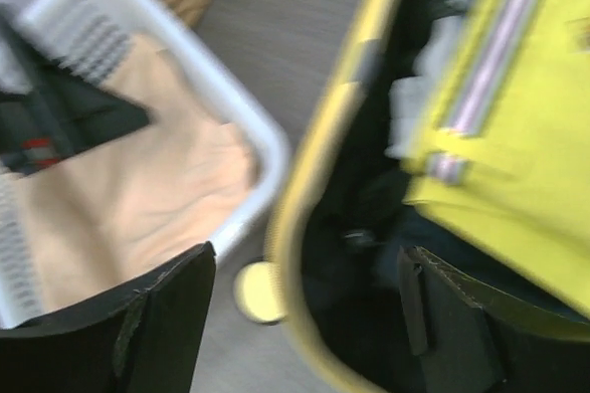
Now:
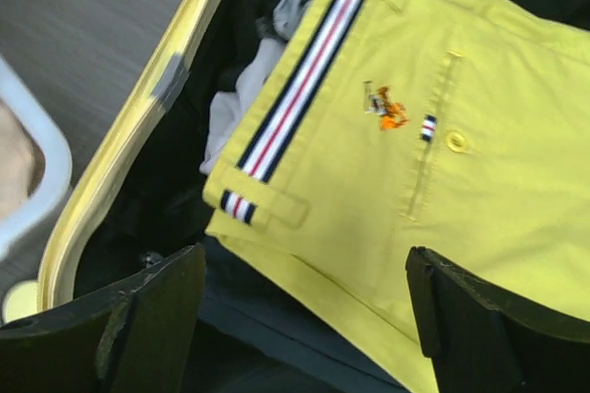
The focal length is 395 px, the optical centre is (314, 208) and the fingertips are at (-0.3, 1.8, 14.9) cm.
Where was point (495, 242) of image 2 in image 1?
out of view
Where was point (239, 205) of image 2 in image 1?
[453, 165]
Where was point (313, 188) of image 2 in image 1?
[533, 138]
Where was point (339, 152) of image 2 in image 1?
[558, 98]
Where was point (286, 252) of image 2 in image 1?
[506, 214]
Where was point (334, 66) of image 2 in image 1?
[542, 12]
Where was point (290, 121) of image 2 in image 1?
[498, 74]
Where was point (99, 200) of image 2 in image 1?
[314, 179]
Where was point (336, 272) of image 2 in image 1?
[570, 228]
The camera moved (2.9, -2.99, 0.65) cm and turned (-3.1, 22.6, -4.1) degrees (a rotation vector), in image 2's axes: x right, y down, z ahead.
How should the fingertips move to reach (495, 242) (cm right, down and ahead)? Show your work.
In image 1: out of view, so can't triangulate
Estimated depth ≈ 22.7 cm
Right of the camera = (x − centre x) × depth ÷ focal length = (495 − 314) × 22.7 ÷ 395 = 10.4 cm
Down from the camera = (y − centre y) × depth ÷ focal length = (242 − 208) × 22.7 ÷ 395 = 2.0 cm
From the fingertips = (right, down, depth) − fingertips = (10.4, 2.0, 22.7) − (-0.3, 1.8, 14.9) = (10.7, 0.2, 7.8) cm
Would closing now pinch that exact spot? no
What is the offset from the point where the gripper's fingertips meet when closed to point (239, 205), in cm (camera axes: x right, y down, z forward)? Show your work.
In image 1: (453, 165)
Lens distortion: small
With the camera's turn undone = (453, 165) rotated by (3.1, -22.6, 4.1) degrees = (296, 150)
Disparity in x = 296 − 239 = 57 px
Pixels from centre = 296 − 314 = -18 px
Depth = (focal length × move right − pixels from centre × move ahead) ÷ disparity = (395 × 2.9 − (-18) × 0.65) ÷ 57 = (1145.5 − (-11.7)) ÷ 57 = 1157.2 ÷ 57 = 20.3 cm
Right of the camera = (x − centre x) × depth ÷ focal length = (239 − 314) × 20.3 ÷ 395 = -3.9 cm
Down from the camera = (y − centre y) × depth ÷ focal length = (205 − 208) × 20.3 ÷ 395 = -0.2 cm
From the fingertips = (right, down, depth) − fingertips = (-3.9, -0.2, 20.3) − (-0.3, 1.8, 14.9) = (-3.6, -2.0, 5.4) cm
Would closing now pinch that exact spot? no
